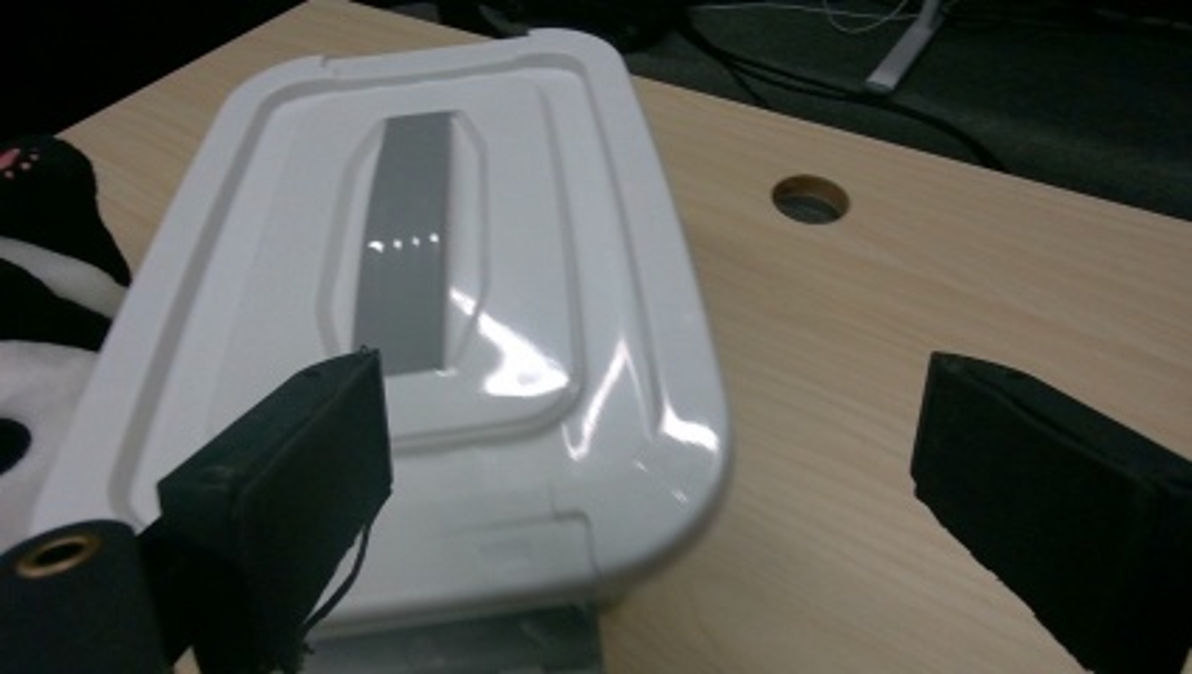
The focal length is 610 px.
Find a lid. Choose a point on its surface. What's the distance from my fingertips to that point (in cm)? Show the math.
Where the fingertips would meet: at (643, 372), depth ≈ 11.2 cm
Lid: at (423, 324), depth ≈ 17.5 cm
Forward = object depth − fingertip depth = 17.5 − 11.2 = 6.3 cm
Right of the fingertips ≈ -5.8 cm
Down from the fingertips ≈ -1.0 cm
Straight-line distance = √(forward² + right² + down²) = √(6.3² + (-5.8)² + (-1.0)²) = 8.6 cm
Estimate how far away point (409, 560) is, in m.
0.14
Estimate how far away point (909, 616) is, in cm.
24.2
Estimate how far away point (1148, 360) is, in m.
0.31
